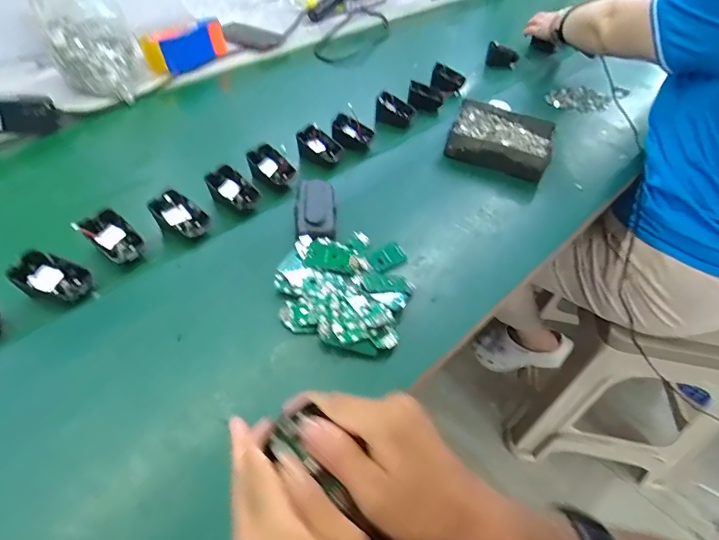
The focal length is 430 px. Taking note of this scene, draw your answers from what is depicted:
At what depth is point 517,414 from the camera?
3.677 feet

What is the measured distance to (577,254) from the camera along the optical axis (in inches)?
30.58

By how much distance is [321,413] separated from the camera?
0.280m

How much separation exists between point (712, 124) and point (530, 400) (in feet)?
2.321

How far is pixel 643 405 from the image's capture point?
120.2cm

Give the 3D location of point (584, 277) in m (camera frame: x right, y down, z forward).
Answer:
(0.401, 0.014, 0.772)

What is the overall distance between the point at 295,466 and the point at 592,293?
2.279 feet

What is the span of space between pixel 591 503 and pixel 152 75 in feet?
4.432

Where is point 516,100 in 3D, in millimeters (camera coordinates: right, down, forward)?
(332, -360, 918)

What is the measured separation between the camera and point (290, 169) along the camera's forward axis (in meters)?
0.623

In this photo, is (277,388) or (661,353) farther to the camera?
(661,353)

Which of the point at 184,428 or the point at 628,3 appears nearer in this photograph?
the point at 184,428

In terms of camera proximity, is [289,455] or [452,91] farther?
[452,91]

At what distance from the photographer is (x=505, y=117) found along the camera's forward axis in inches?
29.03

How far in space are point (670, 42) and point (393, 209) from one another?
50.0 centimetres

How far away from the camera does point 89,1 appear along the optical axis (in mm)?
658

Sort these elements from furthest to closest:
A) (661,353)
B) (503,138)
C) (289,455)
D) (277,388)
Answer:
1. (661,353)
2. (503,138)
3. (277,388)
4. (289,455)

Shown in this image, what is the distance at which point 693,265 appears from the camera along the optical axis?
0.683 m

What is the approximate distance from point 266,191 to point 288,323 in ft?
0.760

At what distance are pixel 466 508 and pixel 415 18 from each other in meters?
1.177

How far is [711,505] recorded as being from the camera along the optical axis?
1.064m

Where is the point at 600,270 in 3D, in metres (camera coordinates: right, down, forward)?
(0.427, 0.001, 0.767)

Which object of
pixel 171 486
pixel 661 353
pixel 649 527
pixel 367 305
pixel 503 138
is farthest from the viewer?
pixel 649 527
